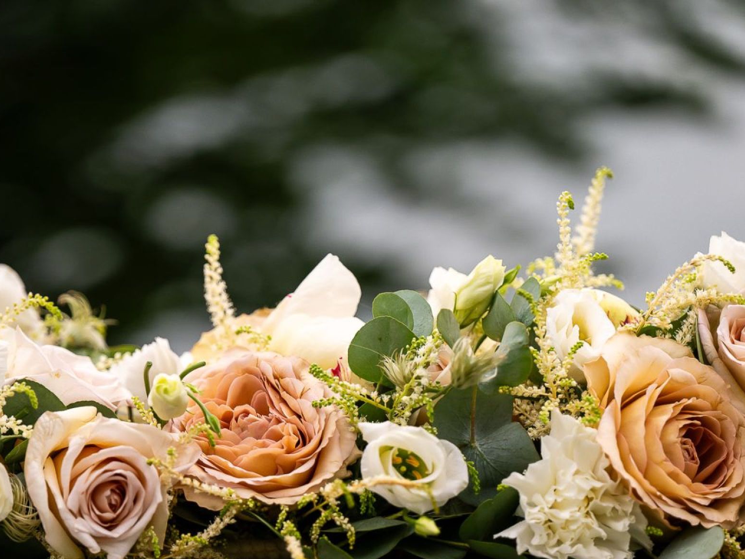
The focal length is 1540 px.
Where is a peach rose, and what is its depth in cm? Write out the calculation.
Position in the image: (674, 431)
Edge pixels: (607, 343), (737, 513)
Size in the image = √((737 - 607)² + (513 - 343)²) = 214 px
Physical size ≈ 8.4 cm
Distance from the camera = focal length × physical size / size in the image = 1540 × 8.4 / 214 = 60.4 cm
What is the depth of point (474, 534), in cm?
61.6
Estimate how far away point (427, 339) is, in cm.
60.6
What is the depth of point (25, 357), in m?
0.63
